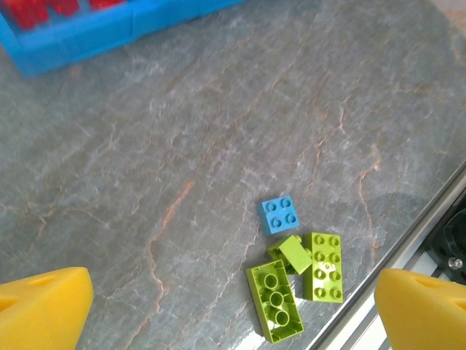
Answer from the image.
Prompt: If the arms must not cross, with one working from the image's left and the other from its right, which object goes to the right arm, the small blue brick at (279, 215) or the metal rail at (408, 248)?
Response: The metal rail.

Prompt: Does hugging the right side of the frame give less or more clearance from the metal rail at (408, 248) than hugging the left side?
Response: Less.

